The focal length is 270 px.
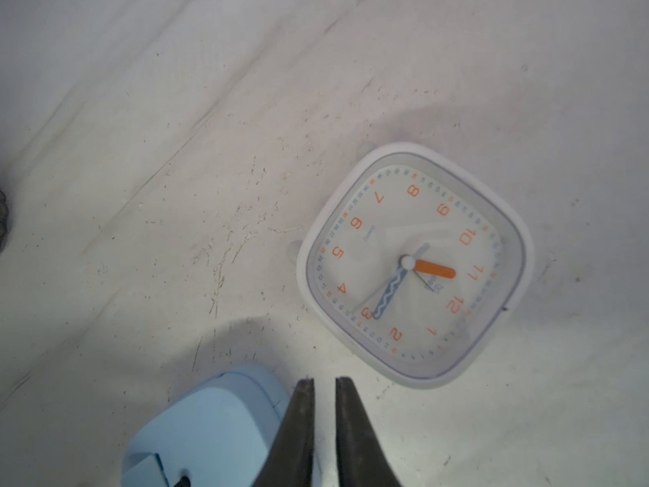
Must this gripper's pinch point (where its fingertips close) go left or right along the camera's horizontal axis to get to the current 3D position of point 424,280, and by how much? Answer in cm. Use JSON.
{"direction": "right", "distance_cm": 4.8}

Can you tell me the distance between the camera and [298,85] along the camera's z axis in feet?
0.634

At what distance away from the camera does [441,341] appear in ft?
0.424

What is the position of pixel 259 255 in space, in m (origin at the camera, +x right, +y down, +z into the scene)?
(-0.044, 0.007, 0.185)

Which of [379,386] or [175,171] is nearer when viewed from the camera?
[379,386]

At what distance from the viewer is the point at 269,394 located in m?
0.171

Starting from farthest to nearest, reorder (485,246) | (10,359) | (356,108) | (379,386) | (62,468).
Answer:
(10,359) → (62,468) → (356,108) → (379,386) → (485,246)

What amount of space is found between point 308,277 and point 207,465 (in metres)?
0.103

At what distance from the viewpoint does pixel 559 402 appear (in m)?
0.140

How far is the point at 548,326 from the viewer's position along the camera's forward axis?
0.473 ft

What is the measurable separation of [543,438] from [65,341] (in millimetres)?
324

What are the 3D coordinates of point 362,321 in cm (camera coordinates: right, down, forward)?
(1.8, 3.5, 13.4)

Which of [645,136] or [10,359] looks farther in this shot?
[10,359]

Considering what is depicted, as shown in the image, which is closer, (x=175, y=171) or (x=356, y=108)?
(x=356, y=108)

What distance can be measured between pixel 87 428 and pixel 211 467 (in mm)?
135

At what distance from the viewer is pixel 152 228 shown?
0.683ft

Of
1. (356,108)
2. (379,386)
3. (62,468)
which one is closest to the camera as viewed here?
(379,386)

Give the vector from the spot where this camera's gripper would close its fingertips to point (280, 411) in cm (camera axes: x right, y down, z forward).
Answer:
(-2.6, 4.6, 7.0)

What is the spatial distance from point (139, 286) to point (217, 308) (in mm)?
68

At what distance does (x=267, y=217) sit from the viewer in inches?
7.37

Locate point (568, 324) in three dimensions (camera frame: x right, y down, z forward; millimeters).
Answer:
(126, 39, 142)

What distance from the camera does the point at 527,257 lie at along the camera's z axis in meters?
0.115

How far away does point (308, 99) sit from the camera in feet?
0.624

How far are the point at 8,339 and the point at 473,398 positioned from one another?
0.357 metres

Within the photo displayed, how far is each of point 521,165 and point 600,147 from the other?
1.52 inches

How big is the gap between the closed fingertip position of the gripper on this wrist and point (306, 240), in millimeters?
59

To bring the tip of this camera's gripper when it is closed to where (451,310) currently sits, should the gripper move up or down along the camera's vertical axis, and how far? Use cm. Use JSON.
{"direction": "up", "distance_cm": 1.9}
